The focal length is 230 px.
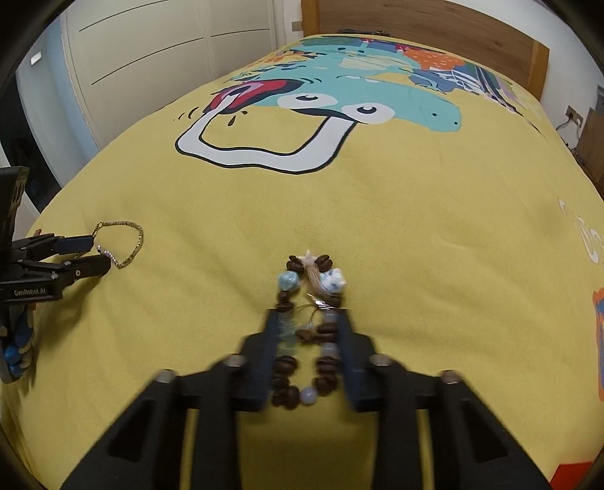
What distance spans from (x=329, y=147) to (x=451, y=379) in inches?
7.52

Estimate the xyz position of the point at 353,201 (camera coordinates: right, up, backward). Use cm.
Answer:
(3.1, 3.7, -14.9)

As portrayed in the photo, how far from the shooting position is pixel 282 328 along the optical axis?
0.342 feet

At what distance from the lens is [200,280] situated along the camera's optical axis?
0.416 feet

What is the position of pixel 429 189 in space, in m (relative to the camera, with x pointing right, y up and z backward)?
(0.091, 0.051, -0.151)

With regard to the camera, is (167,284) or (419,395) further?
(167,284)

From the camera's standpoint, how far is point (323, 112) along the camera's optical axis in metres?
0.238

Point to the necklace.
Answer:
(128, 241)

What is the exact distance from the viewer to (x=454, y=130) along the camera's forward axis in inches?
8.86

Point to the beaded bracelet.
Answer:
[307,339]

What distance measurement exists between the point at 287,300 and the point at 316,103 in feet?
0.896

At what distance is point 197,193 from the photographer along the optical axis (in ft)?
0.570

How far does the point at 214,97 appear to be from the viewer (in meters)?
0.370

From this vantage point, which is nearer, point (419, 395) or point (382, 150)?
point (419, 395)

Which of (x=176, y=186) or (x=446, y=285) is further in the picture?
(x=176, y=186)

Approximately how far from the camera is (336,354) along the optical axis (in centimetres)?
9.4

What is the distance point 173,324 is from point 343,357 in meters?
0.095

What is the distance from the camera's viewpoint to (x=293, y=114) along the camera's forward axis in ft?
0.793

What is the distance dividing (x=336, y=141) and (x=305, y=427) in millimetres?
215
